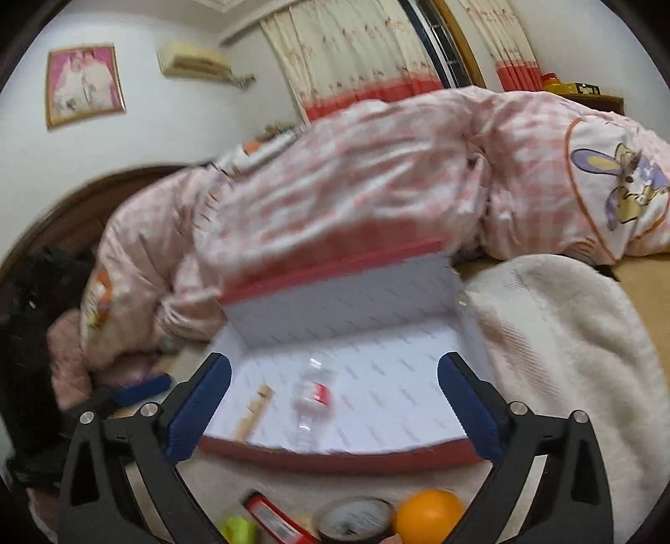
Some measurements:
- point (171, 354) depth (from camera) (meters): 0.454
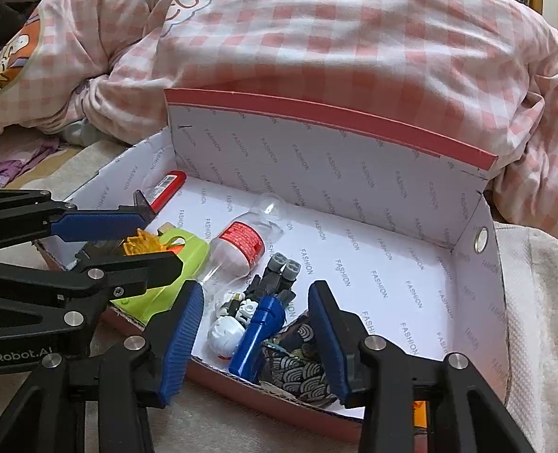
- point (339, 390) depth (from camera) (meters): 0.073
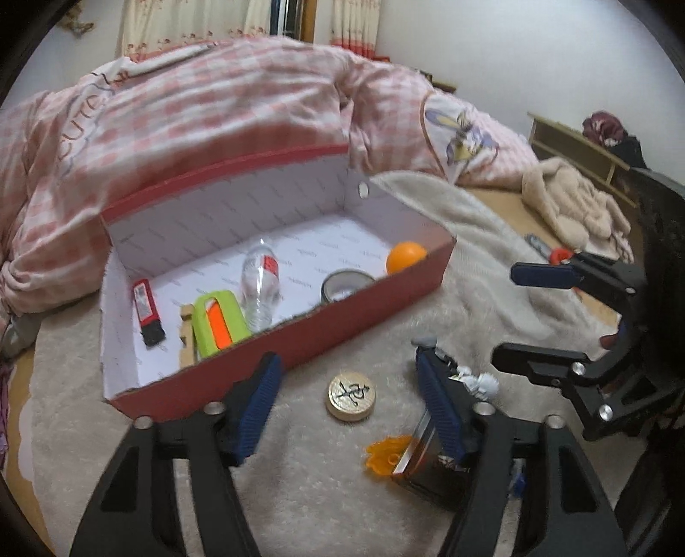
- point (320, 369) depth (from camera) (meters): 0.170
